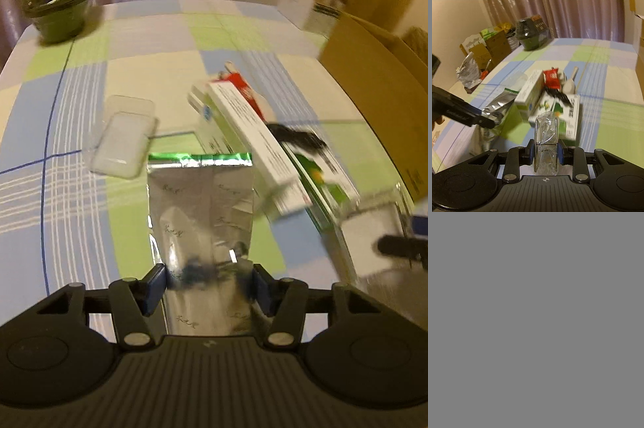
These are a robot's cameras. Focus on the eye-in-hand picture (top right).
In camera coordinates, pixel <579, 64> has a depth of 0.399 meters.
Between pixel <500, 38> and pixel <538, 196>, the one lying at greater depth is pixel <500, 38>.
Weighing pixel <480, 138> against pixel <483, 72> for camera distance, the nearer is pixel <480, 138>.
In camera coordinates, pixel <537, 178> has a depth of 0.056 meters.
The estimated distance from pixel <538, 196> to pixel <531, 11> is 1.673 meters.
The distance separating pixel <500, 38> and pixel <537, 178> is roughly 1.435 meters.
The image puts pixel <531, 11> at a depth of 1.183 meters.
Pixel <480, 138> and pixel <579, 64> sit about 0.381 meters from each other.
